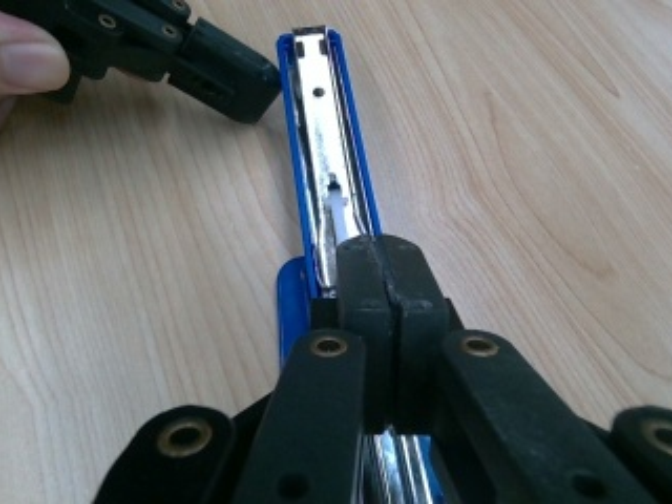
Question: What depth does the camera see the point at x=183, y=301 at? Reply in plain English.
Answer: The point at x=183, y=301 has a depth from the camera of 17.1 cm.

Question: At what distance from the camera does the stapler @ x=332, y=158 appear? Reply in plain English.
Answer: The camera sees the stapler @ x=332, y=158 at a depth of 15.7 cm.

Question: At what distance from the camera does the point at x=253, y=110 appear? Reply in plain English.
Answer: The point at x=253, y=110 has a depth from the camera of 18.8 cm.

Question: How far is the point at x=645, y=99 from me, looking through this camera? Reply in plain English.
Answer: The camera is separated from the point at x=645, y=99 by 21.2 cm.

